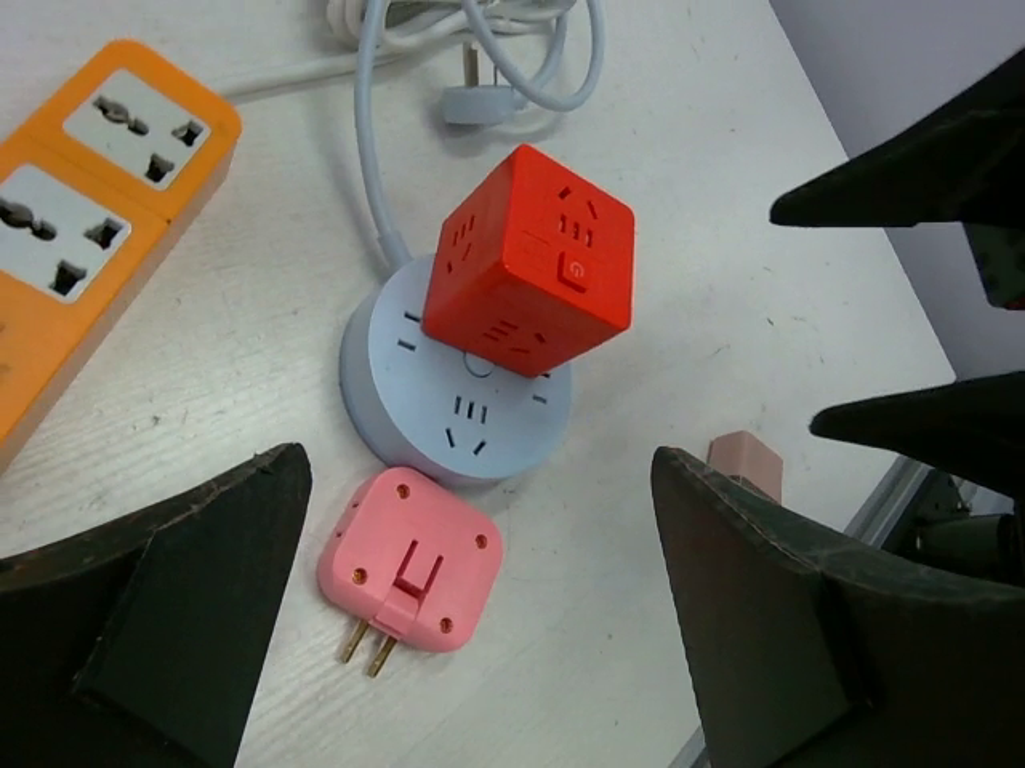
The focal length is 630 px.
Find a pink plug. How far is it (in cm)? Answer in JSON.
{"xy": [410, 559], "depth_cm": 23.9}
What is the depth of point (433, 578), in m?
0.24
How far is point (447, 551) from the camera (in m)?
0.25
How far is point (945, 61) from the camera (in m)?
0.58
